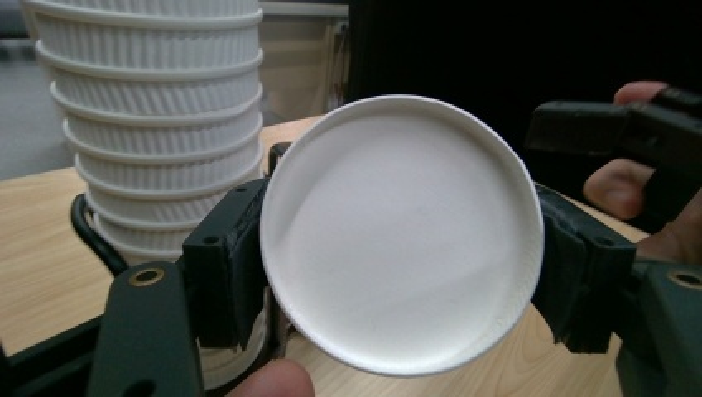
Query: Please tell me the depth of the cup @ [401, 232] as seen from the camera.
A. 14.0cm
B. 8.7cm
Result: B.
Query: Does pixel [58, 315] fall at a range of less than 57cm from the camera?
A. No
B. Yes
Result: B.
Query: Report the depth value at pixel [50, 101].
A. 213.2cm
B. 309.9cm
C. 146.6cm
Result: A.
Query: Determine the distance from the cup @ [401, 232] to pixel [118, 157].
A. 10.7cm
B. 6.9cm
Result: A.
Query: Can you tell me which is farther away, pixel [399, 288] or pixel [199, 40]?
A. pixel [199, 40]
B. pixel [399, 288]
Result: A.
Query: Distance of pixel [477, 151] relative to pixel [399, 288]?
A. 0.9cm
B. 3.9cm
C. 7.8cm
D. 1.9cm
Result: B.
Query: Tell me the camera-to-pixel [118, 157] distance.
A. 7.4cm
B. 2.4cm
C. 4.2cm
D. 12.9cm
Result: D.
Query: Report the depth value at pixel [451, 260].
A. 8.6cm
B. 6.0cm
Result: A.
